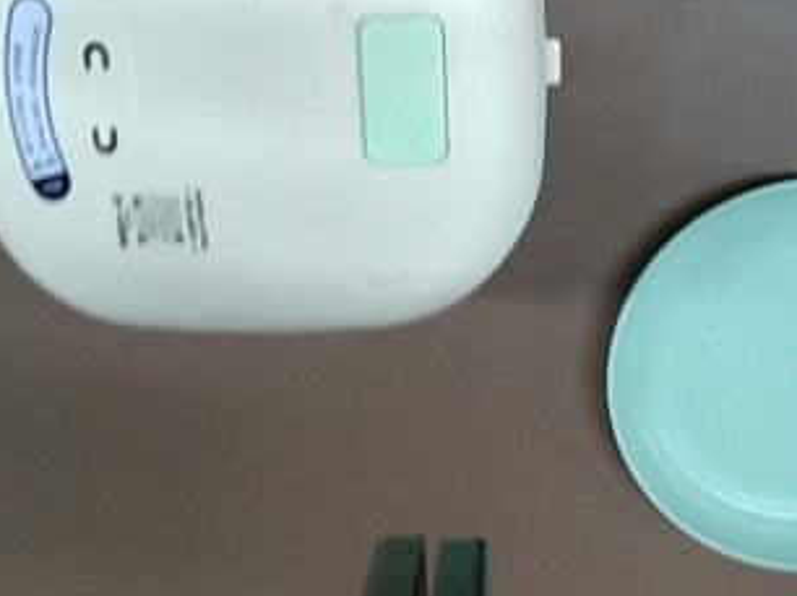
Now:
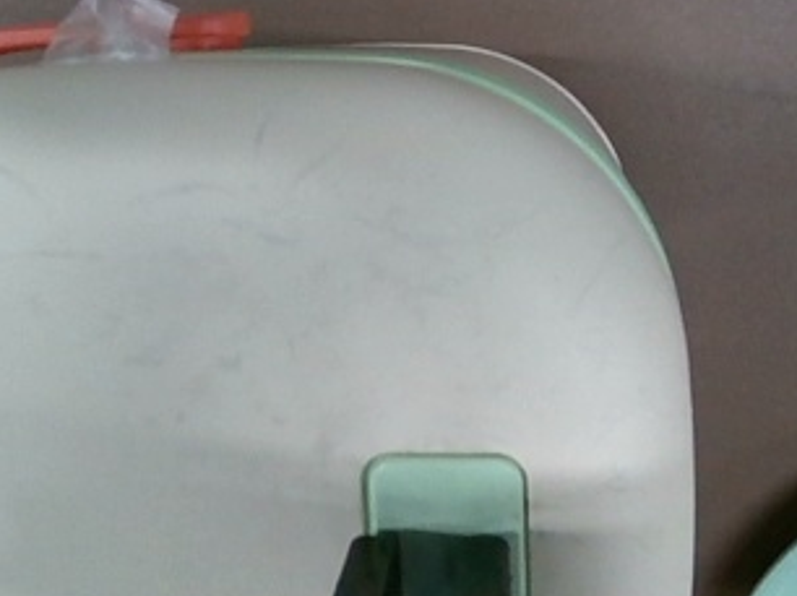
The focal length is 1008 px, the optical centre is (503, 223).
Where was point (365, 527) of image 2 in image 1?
[358, 60]
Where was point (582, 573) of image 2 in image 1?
[479, 97]
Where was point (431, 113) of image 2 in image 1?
out of view
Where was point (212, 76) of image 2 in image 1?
out of view
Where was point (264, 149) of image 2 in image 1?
out of view
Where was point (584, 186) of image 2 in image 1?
out of view
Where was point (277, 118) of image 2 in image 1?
out of view
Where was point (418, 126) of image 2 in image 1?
out of view
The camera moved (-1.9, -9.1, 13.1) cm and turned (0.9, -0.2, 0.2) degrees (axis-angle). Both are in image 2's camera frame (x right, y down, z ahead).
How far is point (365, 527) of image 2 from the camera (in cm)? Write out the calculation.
Same point in image 1: (358, 60)
Lens distortion: small
With the camera's turn undone = (358, 60) rotated by (-0.9, 0.2, -0.2) degrees = (361, 77)
Disparity in y = 77 − 527 = -450 px
Pixels from centre = 77 − 223 = -146 px
Depth = (focal length × move down − pixels from centre × move ahead) / disparity = (1008 × (-9.1) − (-146) × 13.1) / (-450) = (-9172.8 − (-1912.6)) / (-450) = -7260.2 / (-450) = 16.1 cm
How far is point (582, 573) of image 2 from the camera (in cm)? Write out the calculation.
Same point in image 1: (479, 97)
Lens distortion: small
With the camera's turn undone = (479, 97) rotated by (-0.9, 0.2, -0.2) degrees = (482, 113)
Disparity in y = 113 − 573 = -460 px
Pixels from centre = 113 − 223 = -110 px
Depth = (focal length × move down − pixels from centre × move ahead) / disparity = (1008 × (-9.1) − (-110) × 13.1) / (-460) = (-9172.8 − (-1441)) / (-460) = -7731.8 / (-460) = 16.8 cm
